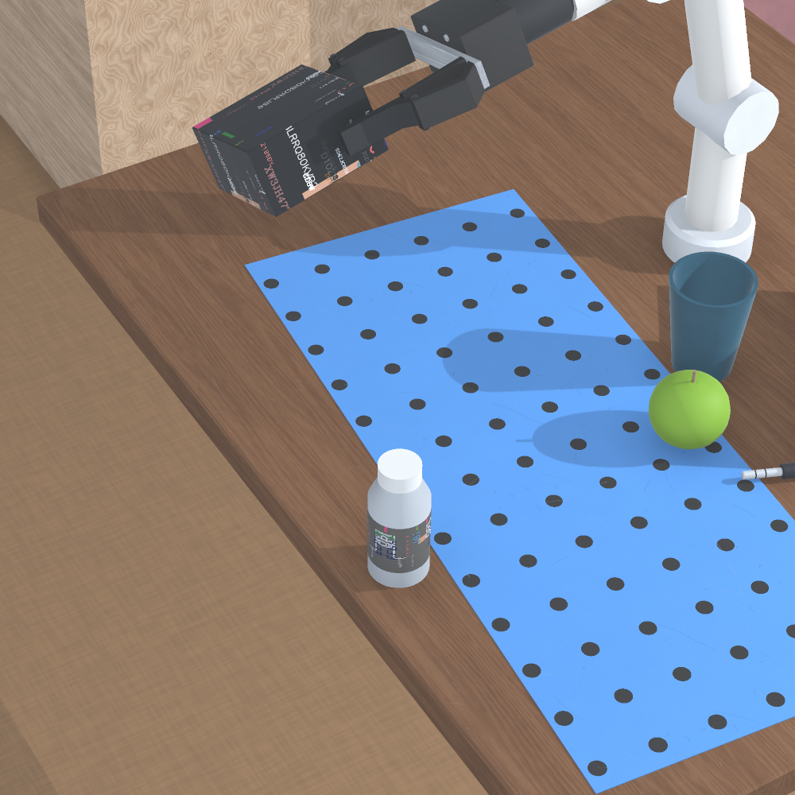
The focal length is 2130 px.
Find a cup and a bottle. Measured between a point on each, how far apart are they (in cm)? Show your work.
Cup: pixel (709, 311), depth ≈ 157.2 cm
Bottle: pixel (399, 521), depth ≈ 143.0 cm
Gap across the image ≈ 27.2 cm
Depth gap = 157.2 − 143.0 = 14.2 cm
Straight-line distance = √(gap across the image² + depth gap²) = √(27.2² + 14.2²) = 30.7 cm
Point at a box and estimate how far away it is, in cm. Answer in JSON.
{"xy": [285, 139], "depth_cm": 136.1}
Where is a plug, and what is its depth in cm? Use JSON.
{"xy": [781, 471], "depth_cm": 155.0}
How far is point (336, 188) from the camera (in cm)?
181.3
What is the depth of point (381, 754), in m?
2.379
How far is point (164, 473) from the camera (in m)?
2.707
